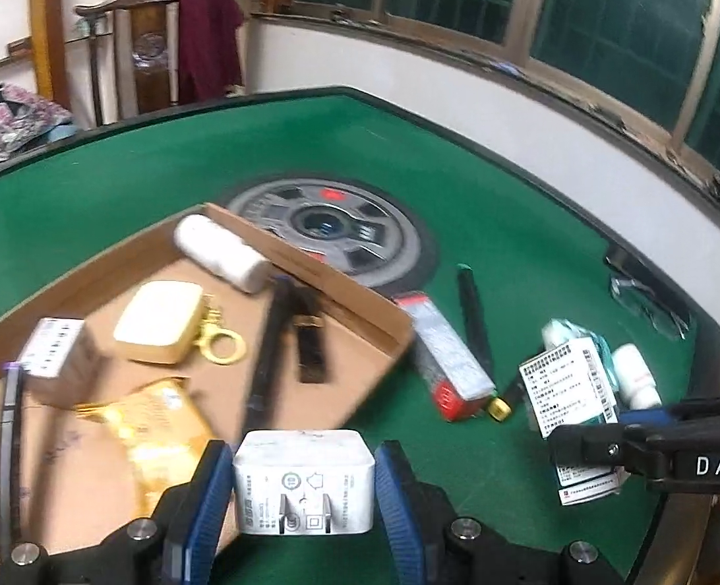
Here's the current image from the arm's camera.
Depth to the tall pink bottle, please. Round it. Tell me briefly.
I can't spot any tall pink bottle.

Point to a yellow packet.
(153, 428)

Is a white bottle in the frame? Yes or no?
Yes

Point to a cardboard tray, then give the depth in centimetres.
(359, 302), 28cm

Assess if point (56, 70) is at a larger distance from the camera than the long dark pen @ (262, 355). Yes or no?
Yes

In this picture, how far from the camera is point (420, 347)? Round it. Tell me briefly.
Looking through the camera, point (420, 347) is about 27cm away.

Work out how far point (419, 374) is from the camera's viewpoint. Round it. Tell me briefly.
Along the camera's viewing axis, point (419, 374) is 28cm out.

